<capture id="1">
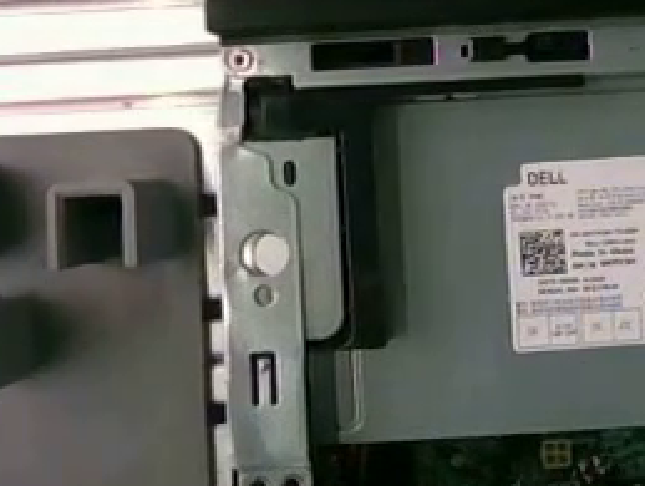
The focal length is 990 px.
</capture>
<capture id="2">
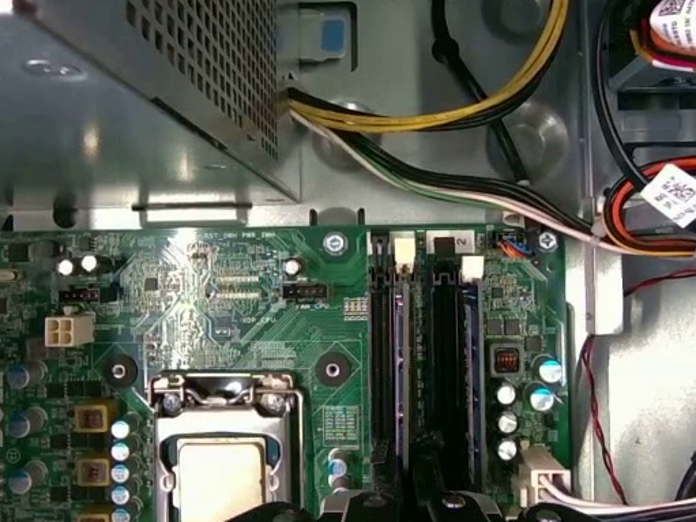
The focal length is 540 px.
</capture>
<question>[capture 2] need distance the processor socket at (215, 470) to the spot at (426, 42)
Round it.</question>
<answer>7 in</answer>
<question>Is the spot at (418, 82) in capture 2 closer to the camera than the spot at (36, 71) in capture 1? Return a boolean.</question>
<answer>true</answer>
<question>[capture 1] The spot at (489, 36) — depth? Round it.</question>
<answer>8 in</answer>
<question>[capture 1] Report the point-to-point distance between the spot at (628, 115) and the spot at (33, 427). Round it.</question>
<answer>11 in</answer>
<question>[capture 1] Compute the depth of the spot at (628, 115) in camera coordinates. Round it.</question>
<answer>8 in</answer>
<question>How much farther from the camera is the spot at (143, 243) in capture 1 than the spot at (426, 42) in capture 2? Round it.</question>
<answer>6 in</answer>
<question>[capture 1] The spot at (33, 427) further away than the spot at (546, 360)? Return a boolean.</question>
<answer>true</answer>
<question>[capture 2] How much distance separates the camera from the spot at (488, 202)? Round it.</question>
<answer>7 in</answer>
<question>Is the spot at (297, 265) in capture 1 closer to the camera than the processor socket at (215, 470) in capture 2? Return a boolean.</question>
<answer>false</answer>
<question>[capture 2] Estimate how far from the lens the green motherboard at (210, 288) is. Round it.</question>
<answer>7 in</answer>
